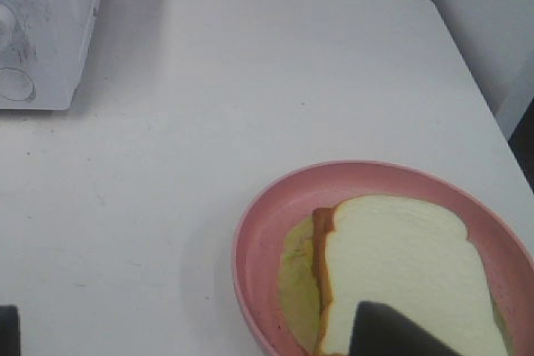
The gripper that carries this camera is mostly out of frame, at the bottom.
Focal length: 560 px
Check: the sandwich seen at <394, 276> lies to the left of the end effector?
No
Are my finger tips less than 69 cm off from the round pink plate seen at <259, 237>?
Yes
